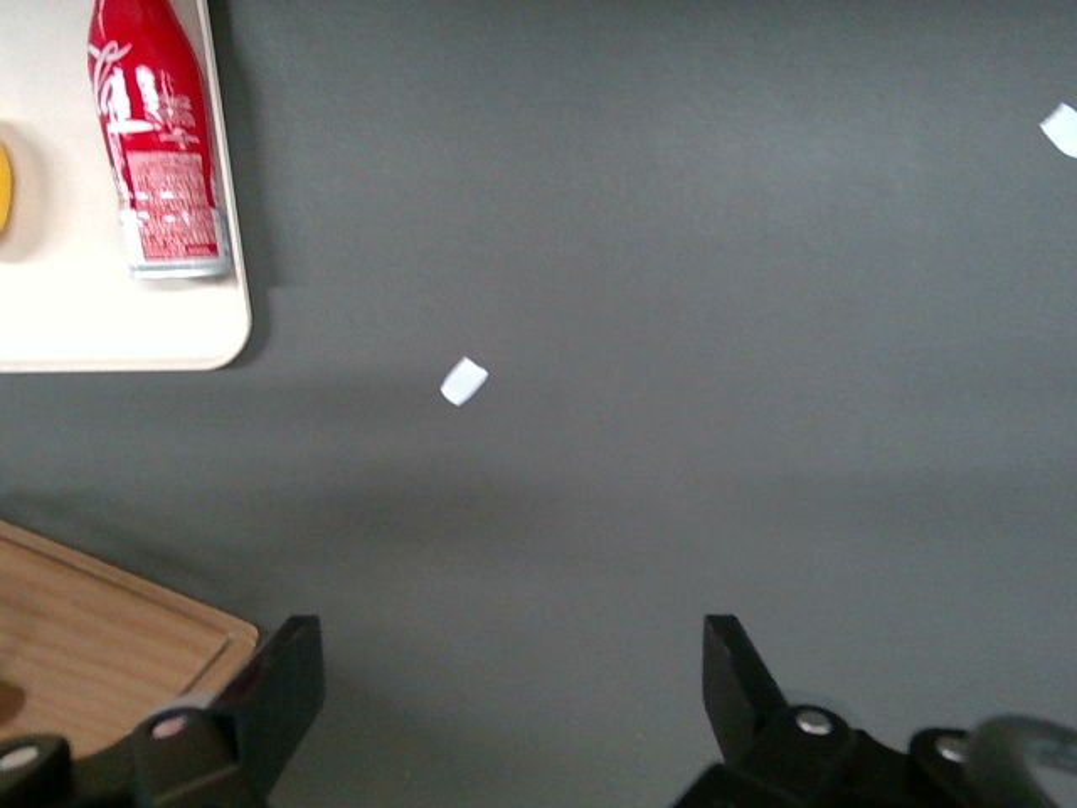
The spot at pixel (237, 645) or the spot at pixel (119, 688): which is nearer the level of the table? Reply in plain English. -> The one that's lower is the spot at pixel (237, 645).
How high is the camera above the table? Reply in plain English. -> The lens's height over the table is 399 millimeters.
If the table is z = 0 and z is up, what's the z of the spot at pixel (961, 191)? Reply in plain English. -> Measured up from the table, the spot at pixel (961, 191) is at 0 millimeters.
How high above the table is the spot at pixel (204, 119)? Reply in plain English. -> Measured up from the table, the spot at pixel (204, 119) is at 21 millimeters.
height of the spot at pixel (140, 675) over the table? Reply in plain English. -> The spot at pixel (140, 675) is 80 millimeters above the table.
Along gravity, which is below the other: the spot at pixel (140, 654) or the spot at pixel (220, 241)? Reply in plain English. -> Of the spot at pixel (140, 654) and the spot at pixel (220, 241), the spot at pixel (220, 241) is lower.
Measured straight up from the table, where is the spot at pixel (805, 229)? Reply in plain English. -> Measured up from the table, the spot at pixel (805, 229) is at 0 millimeters.
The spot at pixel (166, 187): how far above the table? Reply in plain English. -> Measured up from the table, the spot at pixel (166, 187) is at 40 millimeters.
